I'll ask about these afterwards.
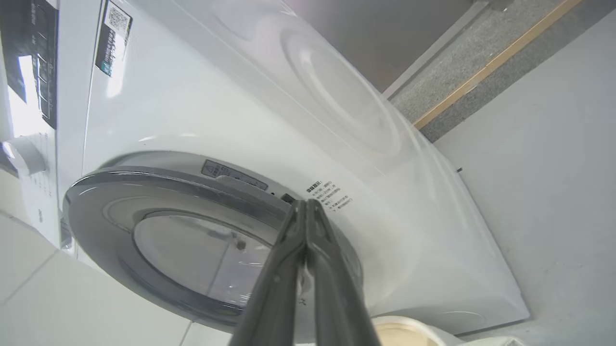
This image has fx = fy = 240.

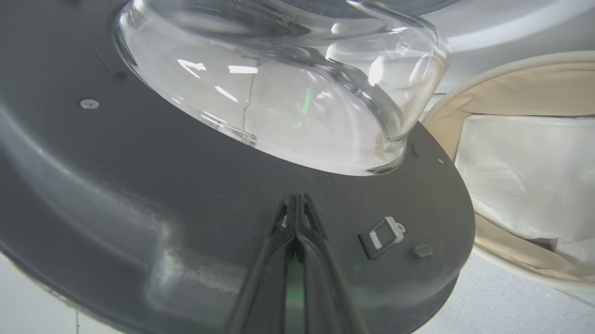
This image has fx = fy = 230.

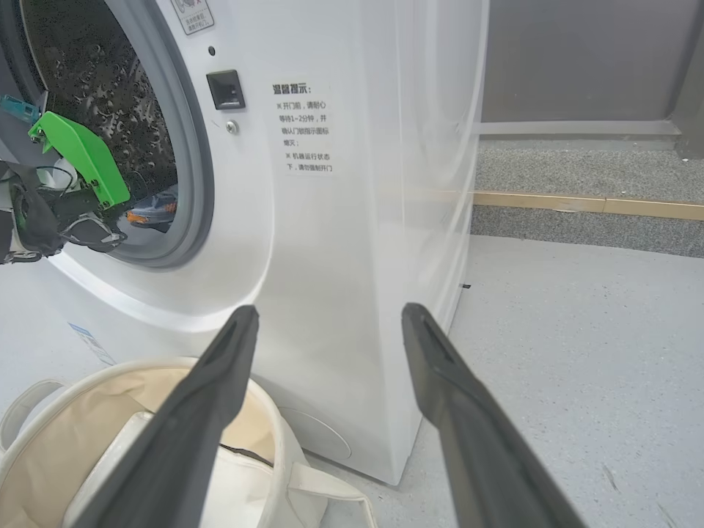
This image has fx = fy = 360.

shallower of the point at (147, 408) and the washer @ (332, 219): the washer @ (332, 219)
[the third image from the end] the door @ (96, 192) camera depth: 10.6 in
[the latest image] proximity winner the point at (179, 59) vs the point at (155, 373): the point at (179, 59)
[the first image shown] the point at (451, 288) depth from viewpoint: 13.7 in
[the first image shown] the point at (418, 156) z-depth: 19.7 in
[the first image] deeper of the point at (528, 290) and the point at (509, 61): the point at (509, 61)
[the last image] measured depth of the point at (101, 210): 11.7 in
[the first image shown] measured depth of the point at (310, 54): 16.4 in
